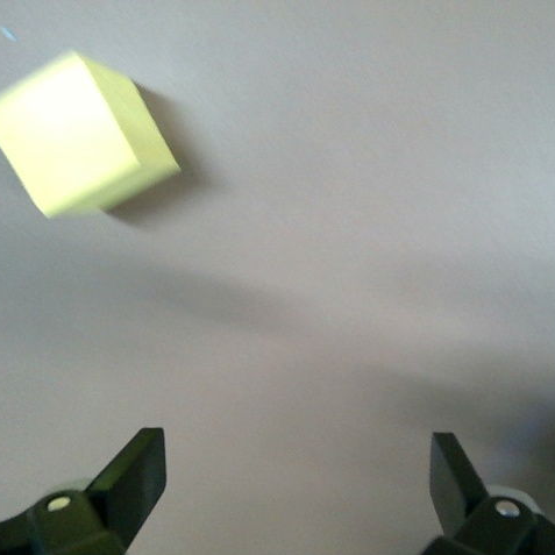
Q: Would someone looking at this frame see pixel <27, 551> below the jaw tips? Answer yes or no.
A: Yes.
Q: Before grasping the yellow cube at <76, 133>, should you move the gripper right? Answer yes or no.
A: No.
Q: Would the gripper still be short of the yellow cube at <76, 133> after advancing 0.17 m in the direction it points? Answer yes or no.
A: No.
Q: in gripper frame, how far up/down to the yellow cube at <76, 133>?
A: Up by 0.134 m.
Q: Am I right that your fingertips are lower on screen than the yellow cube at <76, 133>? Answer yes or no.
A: Yes.
